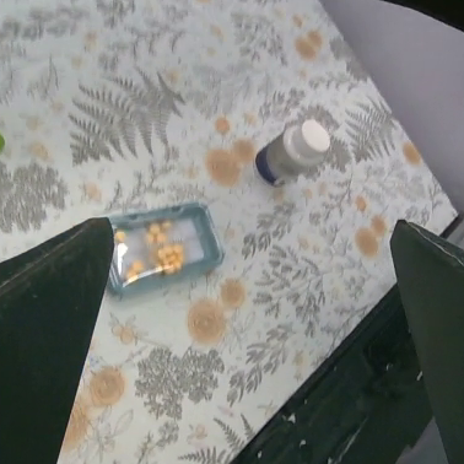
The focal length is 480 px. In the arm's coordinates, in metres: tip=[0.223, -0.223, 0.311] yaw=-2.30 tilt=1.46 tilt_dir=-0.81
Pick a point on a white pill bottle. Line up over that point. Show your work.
White pill bottle: at (303, 144)
Spot straight below the gripper: (28, 369)
Gap right in the picture ≈ 0.199 m
Gap up in the picture ≈ 0.232 m
Picture right, in the arm's axes = (cos(yaw), sin(yaw)) = (cos(-2.30), sin(-2.30)) = (-0.666, -0.746)
Picture up, in the arm's axes = (-sin(yaw), cos(yaw)) = (0.746, -0.666)
Move = gap right * picture right + gap up * picture up = 0.199 * (-0.666, -0.746) + 0.232 * (0.746, -0.666) = (0.041, -0.303) m
Target = tip + move = (0.223, -0.223) + (0.041, -0.303) = (0.264, -0.526) m
Length of the move = sqrt(0.041^2 + (-0.303)^2) = 0.306 m
Lined up already (within 0.02 m)? 0.306 >= 0.02, so no
